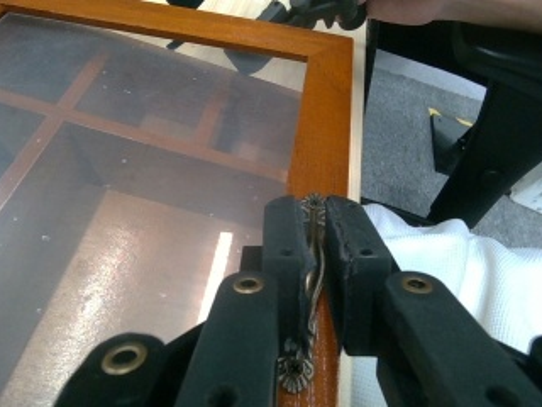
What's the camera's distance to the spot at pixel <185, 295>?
Close to 138 mm.
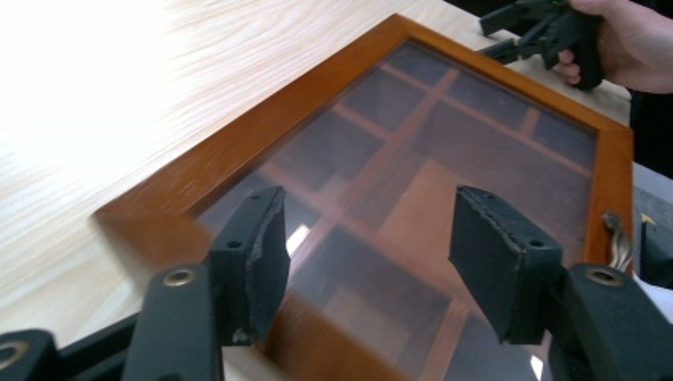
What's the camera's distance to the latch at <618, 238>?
Close to 171 mm.
